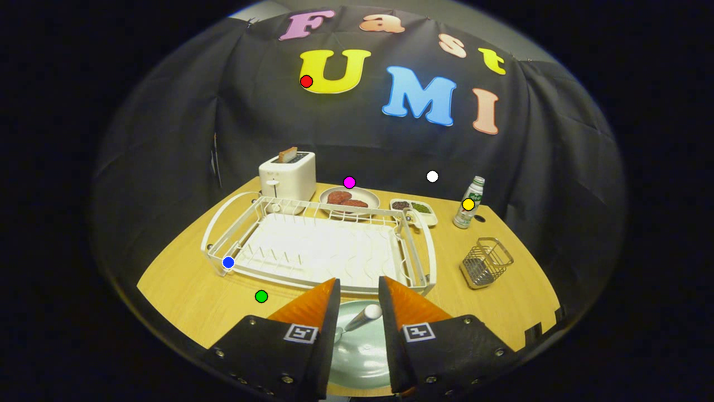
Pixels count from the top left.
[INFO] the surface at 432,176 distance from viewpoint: 84.0 centimeters
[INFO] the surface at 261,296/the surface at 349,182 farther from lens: The surface at 349,182
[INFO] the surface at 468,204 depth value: 51.3 centimeters
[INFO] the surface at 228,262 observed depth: 25.2 centimeters
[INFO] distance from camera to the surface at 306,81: 58.2 centimeters
